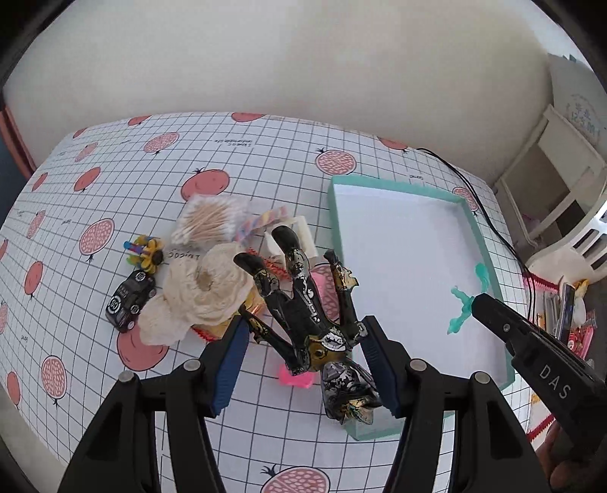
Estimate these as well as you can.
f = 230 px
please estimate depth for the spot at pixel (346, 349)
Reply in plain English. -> About 9.6 cm from the camera.
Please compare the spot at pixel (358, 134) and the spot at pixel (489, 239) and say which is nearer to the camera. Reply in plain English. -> Should be the spot at pixel (489, 239).
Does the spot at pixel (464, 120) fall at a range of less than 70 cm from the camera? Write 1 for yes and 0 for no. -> 1
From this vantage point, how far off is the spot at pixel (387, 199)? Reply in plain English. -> Its depth is about 31.0 cm.
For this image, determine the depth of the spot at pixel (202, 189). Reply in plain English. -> Estimated at 29.1 cm.
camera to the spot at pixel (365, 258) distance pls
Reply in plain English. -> The depth is 26.3 cm.
